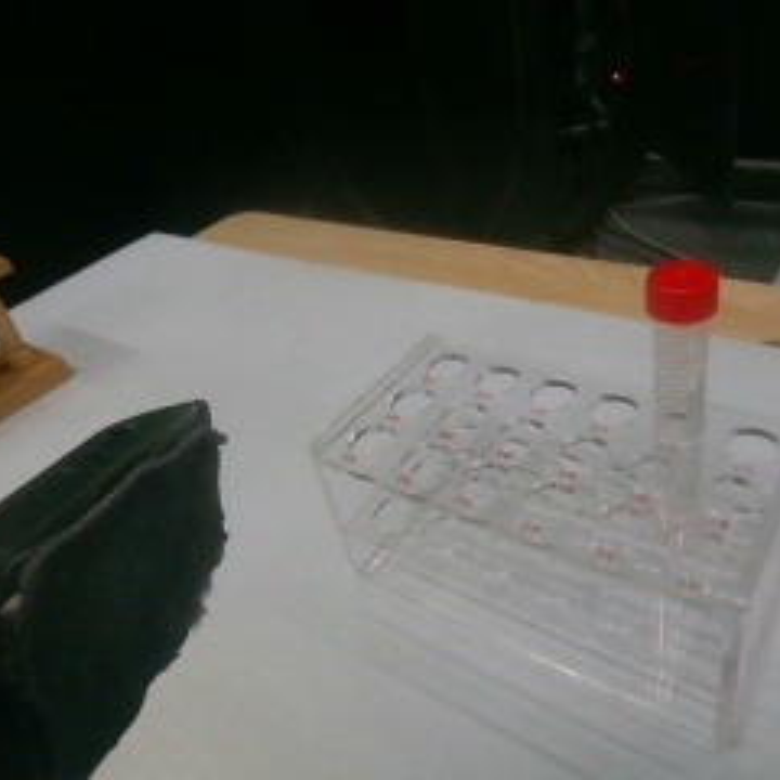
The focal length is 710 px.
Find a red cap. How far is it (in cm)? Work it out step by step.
Location: (684, 281)
Endpoints: (648, 292), (716, 292)
Size in the image = 716 − 648 = 68 px
Actual size ≈ 1.9 cm
Depth = focal length × actual size / size in the image = 710 × 1.9 / 68 = 19.8 cm
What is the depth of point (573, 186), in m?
1.793
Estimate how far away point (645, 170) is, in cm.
217.7
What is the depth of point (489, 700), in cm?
24.3
